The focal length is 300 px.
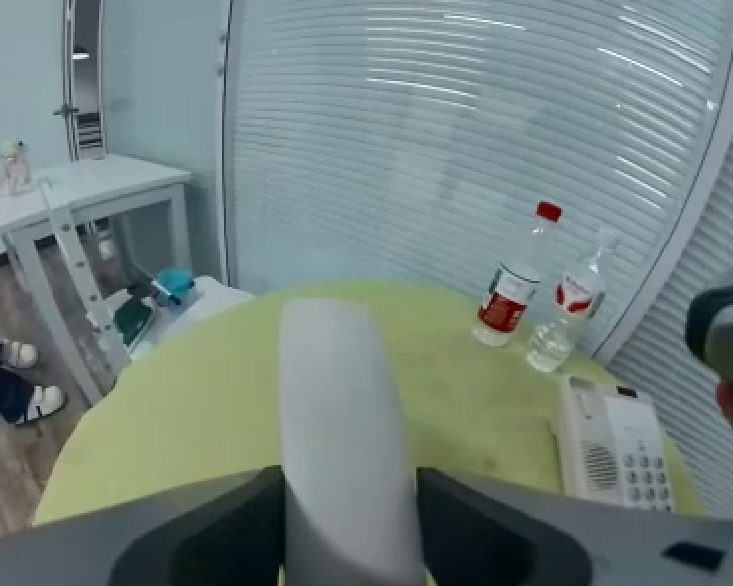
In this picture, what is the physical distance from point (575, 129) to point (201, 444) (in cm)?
71.0

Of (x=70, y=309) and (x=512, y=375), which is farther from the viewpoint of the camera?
(x=70, y=309)

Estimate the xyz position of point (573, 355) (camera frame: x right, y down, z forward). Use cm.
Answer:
(39.2, 11.0, 49.9)

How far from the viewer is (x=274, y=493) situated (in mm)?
74

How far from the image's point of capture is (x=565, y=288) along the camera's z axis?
0.388m

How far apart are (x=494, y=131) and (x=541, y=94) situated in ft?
0.361

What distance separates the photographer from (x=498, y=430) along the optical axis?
1.054ft

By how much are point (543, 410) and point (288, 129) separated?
0.818 m

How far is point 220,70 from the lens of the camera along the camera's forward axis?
71.2cm

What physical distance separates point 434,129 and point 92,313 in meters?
0.734

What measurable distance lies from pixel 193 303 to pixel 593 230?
3.248 feet

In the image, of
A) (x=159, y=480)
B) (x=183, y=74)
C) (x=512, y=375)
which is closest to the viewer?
(x=159, y=480)

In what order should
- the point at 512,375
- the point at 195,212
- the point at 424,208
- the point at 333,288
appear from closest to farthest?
1. the point at 512,375
2. the point at 333,288
3. the point at 424,208
4. the point at 195,212

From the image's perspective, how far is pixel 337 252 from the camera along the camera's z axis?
803 mm

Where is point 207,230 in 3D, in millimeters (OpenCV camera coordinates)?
(-589, -242, 1025)

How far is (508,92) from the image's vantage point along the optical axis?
0.473m

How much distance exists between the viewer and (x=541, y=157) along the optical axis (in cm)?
49.0

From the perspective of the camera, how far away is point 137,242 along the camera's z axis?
56.50 inches

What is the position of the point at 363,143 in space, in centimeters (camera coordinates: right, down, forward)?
(-0.4, -33.9, 64.8)

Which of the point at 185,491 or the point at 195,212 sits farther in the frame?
the point at 195,212

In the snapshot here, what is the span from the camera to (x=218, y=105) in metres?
0.768

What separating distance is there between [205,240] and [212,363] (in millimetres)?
891

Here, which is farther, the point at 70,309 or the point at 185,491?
the point at 70,309
